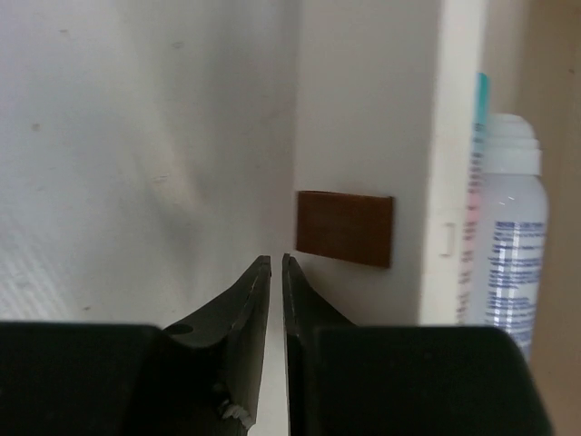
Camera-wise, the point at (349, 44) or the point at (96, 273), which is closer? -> the point at (349, 44)
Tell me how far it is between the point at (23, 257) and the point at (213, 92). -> approx. 5.1 inches
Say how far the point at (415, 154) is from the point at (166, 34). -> approx. 6.4 inches
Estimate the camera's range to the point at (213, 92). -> approx. 8.0 inches
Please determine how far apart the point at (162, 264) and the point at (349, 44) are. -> approx. 6.1 inches
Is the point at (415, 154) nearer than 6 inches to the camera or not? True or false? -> true
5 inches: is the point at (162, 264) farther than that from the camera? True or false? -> true
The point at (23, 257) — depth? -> approx. 6.8 inches
